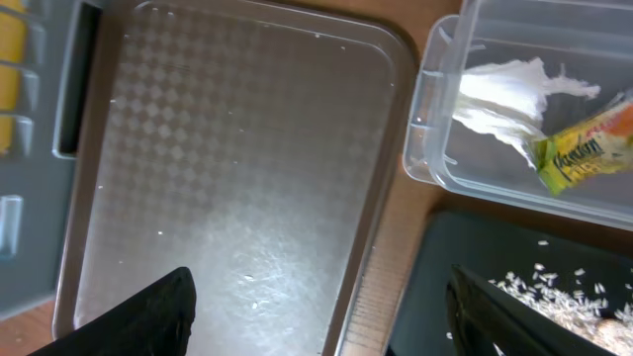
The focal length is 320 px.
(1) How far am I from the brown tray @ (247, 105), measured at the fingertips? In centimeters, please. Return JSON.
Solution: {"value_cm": 24.0}
